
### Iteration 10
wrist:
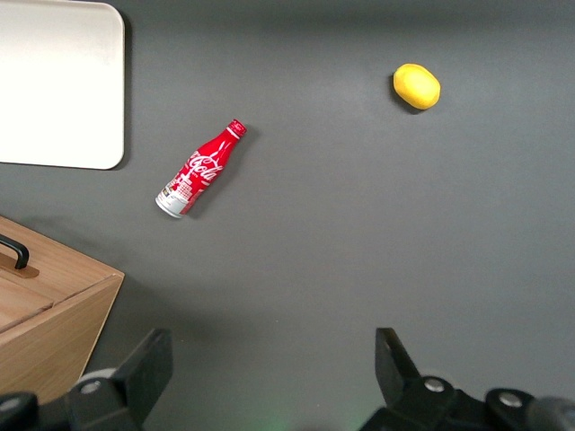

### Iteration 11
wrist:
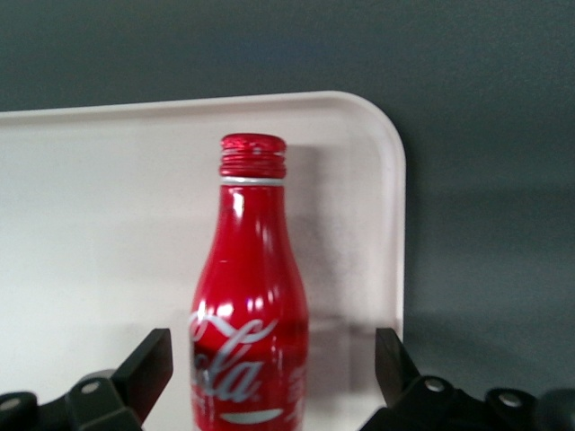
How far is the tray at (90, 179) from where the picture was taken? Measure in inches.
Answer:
7.9 inches
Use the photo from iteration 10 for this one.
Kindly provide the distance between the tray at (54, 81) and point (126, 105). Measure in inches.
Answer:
5.0 inches
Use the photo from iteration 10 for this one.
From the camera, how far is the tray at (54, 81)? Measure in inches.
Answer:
22.8 inches
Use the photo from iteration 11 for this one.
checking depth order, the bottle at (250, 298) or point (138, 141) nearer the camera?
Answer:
The bottle at (250, 298)
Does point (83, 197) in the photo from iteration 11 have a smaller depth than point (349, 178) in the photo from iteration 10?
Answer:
Yes
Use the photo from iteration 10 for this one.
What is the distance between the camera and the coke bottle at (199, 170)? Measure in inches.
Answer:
21.3 inches
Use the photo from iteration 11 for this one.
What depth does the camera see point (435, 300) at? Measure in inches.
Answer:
6.7 inches
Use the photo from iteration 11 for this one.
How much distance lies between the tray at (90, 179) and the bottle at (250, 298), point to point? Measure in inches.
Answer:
5.1 inches
